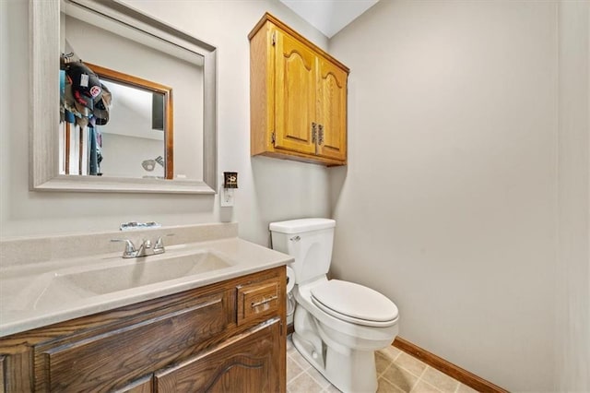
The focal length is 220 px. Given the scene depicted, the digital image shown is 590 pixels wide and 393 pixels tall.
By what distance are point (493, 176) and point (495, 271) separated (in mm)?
458

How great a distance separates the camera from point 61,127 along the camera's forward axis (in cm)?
81

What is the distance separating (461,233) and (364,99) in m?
1.04

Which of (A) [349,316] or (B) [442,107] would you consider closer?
(A) [349,316]

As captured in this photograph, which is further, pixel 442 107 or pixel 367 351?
pixel 442 107

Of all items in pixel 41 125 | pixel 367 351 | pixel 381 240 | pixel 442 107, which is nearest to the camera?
pixel 41 125

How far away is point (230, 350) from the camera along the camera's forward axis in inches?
27.4

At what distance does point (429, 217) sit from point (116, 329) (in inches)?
56.1

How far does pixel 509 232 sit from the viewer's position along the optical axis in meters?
1.01

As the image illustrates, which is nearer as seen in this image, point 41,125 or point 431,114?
point 41,125

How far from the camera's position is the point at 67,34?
0.82 m

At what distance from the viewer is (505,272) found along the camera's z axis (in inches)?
40.3

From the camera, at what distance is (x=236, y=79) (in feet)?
4.06

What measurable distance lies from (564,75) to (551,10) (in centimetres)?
125

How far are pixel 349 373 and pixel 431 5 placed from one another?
2006 millimetres

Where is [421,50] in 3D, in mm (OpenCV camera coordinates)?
(740, -853, 1271)

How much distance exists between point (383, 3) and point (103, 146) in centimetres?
181

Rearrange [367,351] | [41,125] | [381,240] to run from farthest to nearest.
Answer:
1. [381,240]
2. [367,351]
3. [41,125]

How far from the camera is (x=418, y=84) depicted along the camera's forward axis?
1.28 m

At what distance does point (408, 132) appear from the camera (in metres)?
1.33

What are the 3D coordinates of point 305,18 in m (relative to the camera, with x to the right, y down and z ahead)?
(0.08, -1.29, 1.59)

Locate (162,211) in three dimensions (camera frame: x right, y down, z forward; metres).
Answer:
(-0.61, 0.07, 1.00)

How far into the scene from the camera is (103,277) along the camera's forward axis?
745 millimetres
